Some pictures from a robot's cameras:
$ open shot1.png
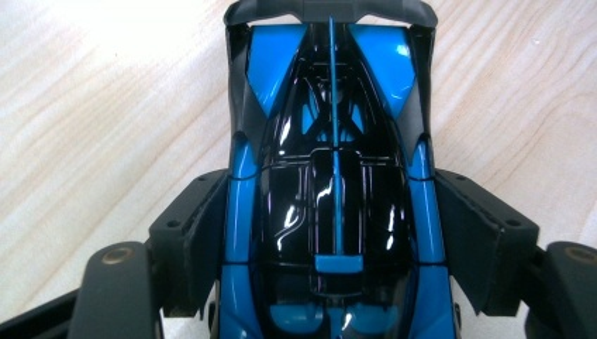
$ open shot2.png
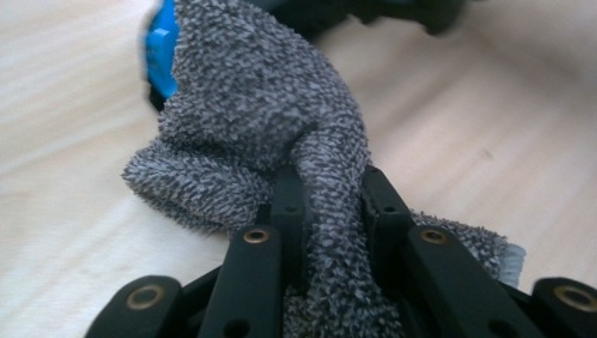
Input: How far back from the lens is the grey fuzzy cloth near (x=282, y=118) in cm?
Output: about 8.8 cm
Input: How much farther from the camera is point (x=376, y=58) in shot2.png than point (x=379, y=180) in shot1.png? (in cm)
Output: 8.5 cm
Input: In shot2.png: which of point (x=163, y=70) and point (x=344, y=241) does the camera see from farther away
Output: point (x=163, y=70)
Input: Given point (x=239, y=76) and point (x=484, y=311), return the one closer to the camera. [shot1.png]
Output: point (x=484, y=311)
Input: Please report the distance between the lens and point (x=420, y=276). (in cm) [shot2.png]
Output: about 6.2 cm
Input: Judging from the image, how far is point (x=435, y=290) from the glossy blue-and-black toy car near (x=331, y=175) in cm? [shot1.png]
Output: about 3.8 cm
